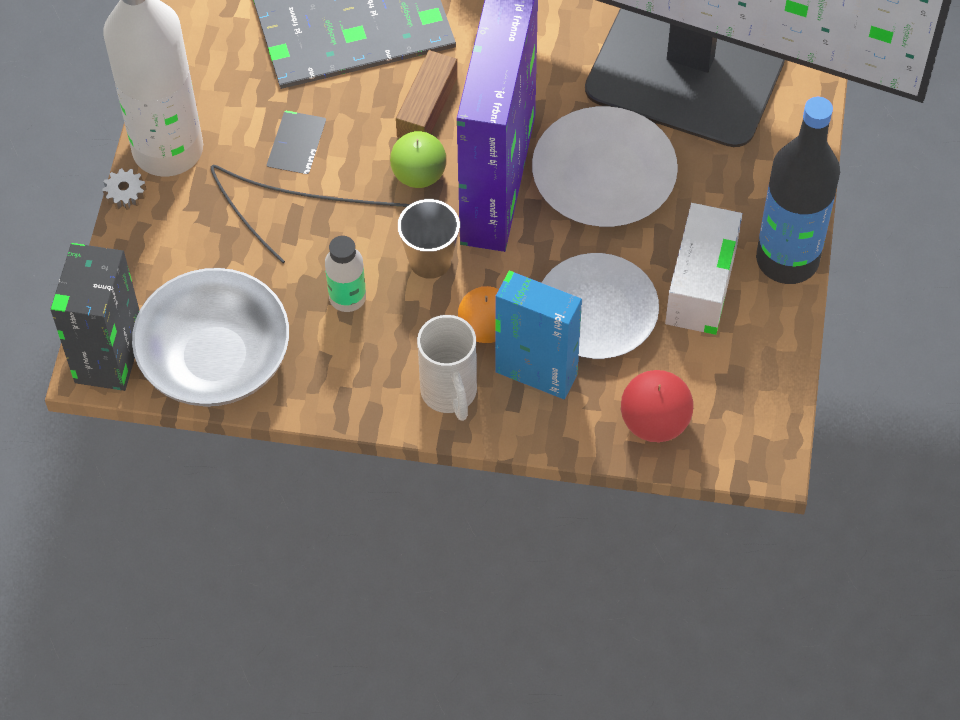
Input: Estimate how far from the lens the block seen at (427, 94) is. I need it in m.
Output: Approximately 2.80 meters.
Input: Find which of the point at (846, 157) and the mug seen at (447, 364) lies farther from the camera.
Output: The point at (846, 157).
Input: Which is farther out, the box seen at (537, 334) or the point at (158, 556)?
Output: The point at (158, 556).
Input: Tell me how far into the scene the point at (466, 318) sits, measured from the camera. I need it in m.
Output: Approximately 2.63 meters.
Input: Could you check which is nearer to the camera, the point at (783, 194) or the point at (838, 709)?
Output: The point at (783, 194).
